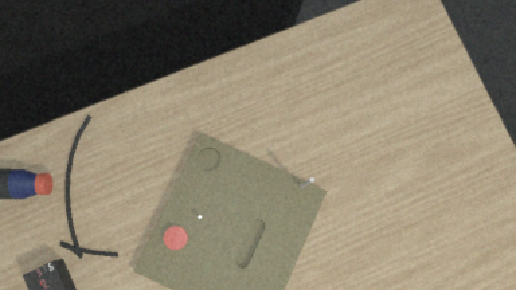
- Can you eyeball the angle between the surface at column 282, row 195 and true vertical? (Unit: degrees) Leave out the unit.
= 90
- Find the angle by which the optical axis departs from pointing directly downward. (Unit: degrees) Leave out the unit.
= 14
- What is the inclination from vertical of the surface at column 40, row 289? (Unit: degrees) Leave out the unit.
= 90
